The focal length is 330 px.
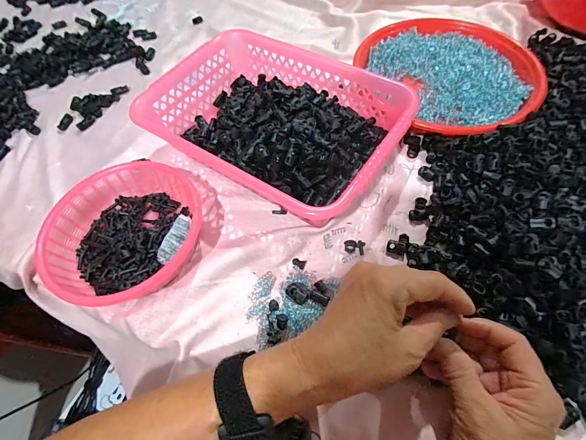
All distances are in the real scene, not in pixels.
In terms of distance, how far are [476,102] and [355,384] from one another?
0.405 metres

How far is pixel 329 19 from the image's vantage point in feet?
1.984

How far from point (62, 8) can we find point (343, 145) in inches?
29.78

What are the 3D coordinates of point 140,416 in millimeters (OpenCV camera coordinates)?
(-99, 128, 213)

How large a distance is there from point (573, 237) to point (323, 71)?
0.336m

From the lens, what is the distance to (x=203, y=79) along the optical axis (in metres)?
0.472

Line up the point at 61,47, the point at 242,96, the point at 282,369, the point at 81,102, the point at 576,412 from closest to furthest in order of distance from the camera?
the point at 282,369
the point at 576,412
the point at 242,96
the point at 81,102
the point at 61,47

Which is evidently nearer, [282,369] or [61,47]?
[282,369]

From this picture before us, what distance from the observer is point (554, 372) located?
27.4 centimetres

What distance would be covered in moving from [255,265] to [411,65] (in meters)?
0.387

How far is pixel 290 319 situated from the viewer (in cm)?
31.7

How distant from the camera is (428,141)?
0.423m

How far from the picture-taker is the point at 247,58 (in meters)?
0.494

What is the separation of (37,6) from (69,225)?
2.157 feet

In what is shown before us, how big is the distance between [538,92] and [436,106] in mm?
131

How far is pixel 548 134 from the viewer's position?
14.69 inches

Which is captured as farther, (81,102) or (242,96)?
(81,102)

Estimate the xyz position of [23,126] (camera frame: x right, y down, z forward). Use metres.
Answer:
(-0.429, -0.149, 0.520)

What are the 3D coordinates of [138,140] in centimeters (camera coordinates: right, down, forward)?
(-22.3, -11.4, 47.1)

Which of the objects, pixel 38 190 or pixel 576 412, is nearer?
pixel 576 412

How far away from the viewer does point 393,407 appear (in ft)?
0.923

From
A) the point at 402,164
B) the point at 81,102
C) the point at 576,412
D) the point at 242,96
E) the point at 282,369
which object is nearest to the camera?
the point at 282,369

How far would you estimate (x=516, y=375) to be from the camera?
0.236 meters
